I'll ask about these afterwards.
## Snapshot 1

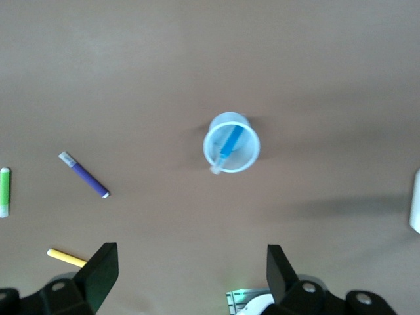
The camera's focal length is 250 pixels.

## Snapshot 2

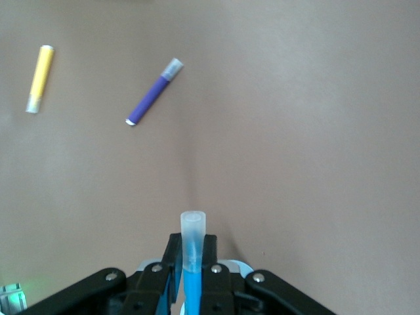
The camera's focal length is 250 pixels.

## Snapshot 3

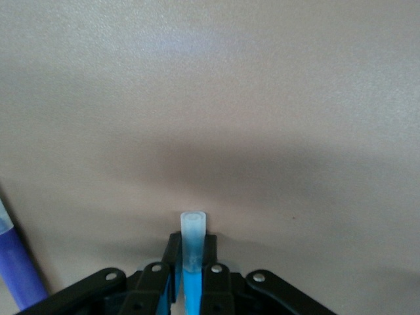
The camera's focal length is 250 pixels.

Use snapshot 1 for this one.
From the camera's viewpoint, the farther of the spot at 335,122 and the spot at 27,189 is the spot at 27,189.
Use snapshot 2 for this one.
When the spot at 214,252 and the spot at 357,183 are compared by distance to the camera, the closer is the spot at 214,252.
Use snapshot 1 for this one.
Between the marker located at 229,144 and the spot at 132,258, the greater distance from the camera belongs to the spot at 132,258.
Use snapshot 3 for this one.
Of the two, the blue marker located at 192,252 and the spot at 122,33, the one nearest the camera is the spot at 122,33.
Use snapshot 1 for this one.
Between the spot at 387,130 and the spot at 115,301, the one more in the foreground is the spot at 387,130.
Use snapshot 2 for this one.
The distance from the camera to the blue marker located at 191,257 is 15.8 centimeters.
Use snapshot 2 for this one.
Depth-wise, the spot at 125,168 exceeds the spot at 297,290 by 33.4 centimeters.
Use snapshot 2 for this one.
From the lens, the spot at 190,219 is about 15.6 centimeters away.
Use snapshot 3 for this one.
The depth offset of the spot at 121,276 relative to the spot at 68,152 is -3.6 centimeters.
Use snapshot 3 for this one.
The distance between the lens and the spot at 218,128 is 14.6 centimeters.
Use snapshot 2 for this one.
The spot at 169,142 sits 41.2 centimeters from the camera.
